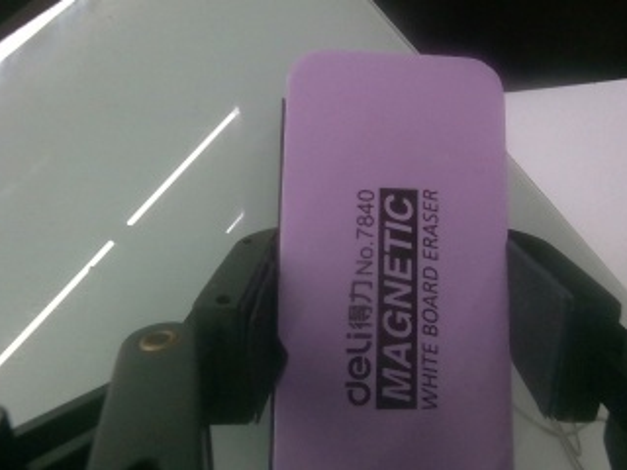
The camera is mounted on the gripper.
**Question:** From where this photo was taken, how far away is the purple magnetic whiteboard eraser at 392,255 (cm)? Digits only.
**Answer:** 8.0

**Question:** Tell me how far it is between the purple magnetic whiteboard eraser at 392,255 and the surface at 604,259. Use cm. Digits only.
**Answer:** 27.6

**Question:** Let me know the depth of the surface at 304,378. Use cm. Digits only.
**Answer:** 7.8

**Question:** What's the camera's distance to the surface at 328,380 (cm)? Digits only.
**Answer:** 7.7

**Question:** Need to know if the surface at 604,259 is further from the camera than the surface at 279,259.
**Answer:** Yes.

